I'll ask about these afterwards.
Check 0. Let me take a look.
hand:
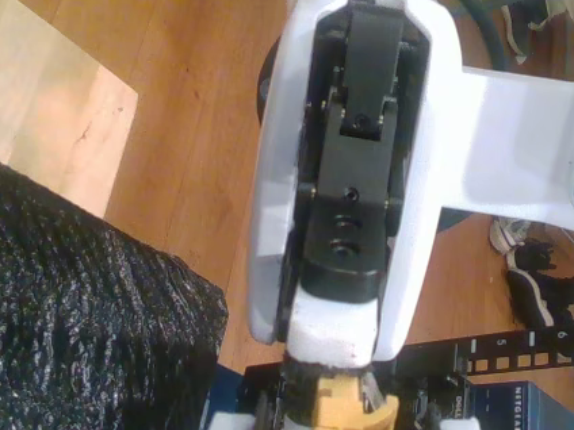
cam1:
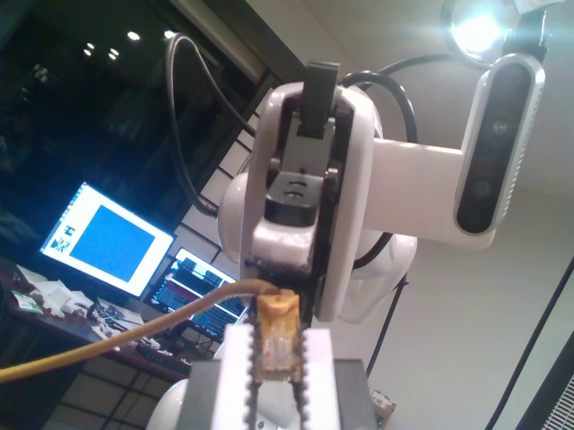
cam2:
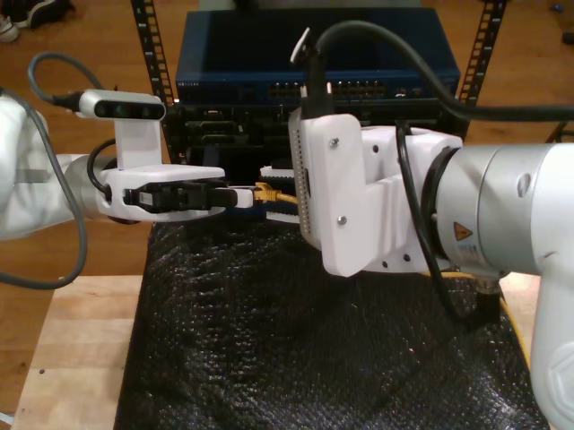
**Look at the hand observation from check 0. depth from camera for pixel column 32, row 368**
50.2 centimeters

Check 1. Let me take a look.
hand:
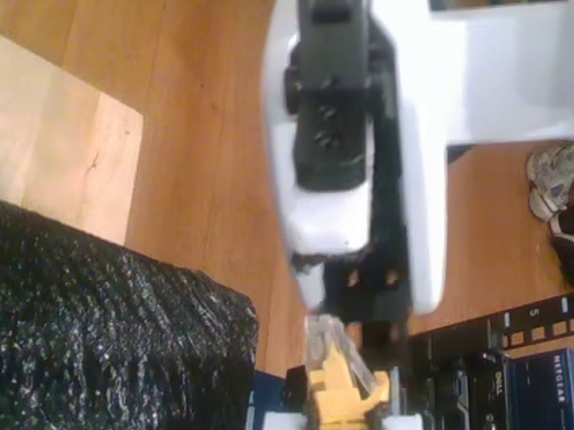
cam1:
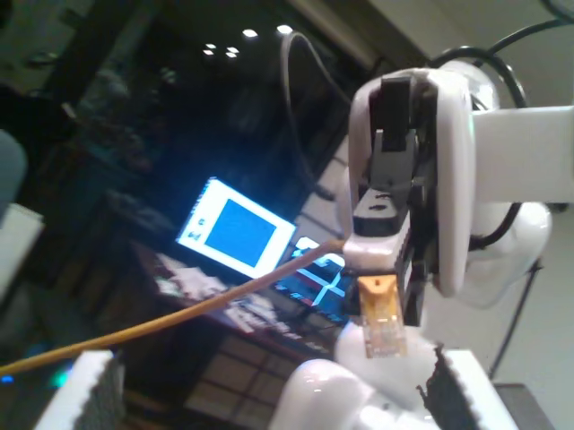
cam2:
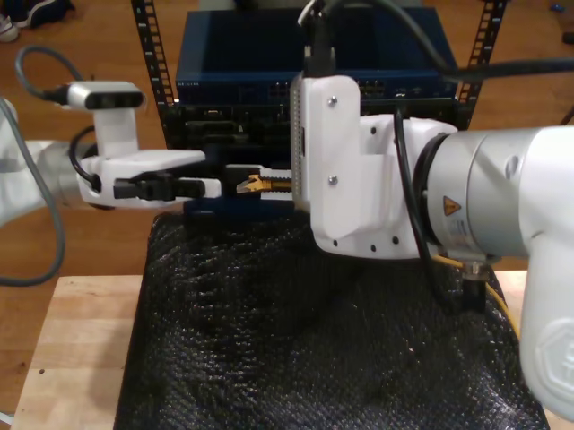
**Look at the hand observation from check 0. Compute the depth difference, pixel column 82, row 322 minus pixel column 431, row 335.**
-206.4 centimeters

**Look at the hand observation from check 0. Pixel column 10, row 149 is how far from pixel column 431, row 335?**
213.0 centimeters

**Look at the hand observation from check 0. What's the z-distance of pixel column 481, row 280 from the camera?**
295.3 centimeters

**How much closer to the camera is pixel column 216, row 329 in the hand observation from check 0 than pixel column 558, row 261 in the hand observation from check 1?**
246.4 centimeters

